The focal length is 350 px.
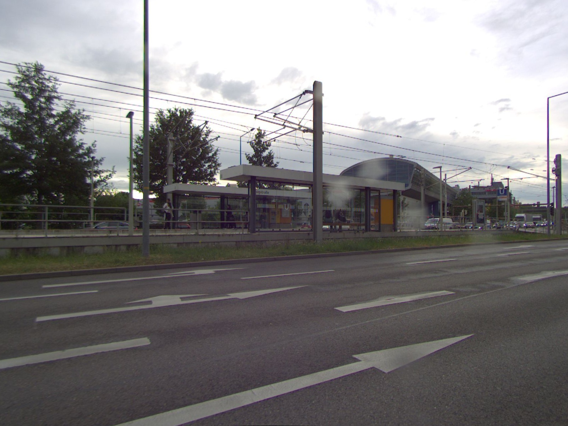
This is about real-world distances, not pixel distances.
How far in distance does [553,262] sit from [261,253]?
9800 millimetres

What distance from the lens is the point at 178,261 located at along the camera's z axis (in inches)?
391

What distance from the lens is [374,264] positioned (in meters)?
10.7

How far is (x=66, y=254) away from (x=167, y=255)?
2.97 meters

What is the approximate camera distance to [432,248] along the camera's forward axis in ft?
52.6

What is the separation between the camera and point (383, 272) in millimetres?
9281

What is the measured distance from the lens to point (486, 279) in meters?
8.35

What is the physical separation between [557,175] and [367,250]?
1165 inches

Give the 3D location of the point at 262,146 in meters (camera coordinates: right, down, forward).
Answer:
(-2.64, -7.84, 43.06)

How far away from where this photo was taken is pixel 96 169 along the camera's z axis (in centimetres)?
3142

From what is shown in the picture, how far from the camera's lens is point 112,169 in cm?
3065

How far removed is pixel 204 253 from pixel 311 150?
7.19 metres

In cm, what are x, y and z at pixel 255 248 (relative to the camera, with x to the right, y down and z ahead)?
(-106, 125, 1280)

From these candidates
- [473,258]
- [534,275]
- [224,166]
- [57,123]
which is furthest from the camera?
[57,123]

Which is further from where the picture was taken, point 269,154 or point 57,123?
point 269,154

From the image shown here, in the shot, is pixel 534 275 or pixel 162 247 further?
pixel 162 247

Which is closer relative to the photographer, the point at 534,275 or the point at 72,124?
the point at 534,275

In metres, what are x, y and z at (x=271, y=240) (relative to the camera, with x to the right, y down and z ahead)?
(-0.54, 1.14, 14.92)

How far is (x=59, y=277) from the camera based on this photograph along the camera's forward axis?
312 inches

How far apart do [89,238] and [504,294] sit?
11103mm

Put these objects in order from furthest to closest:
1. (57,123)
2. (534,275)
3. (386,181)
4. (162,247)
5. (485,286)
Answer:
1. (57,123)
2. (386,181)
3. (162,247)
4. (534,275)
5. (485,286)

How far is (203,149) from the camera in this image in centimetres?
3482

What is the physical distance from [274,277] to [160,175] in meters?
29.3
